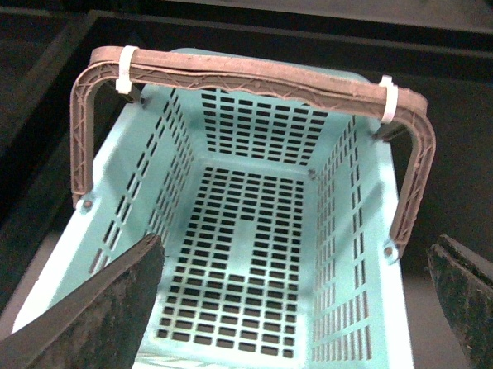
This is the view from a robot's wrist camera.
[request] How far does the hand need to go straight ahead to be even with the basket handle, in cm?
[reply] 15 centimeters
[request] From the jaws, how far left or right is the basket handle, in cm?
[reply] 7 centimeters to the left
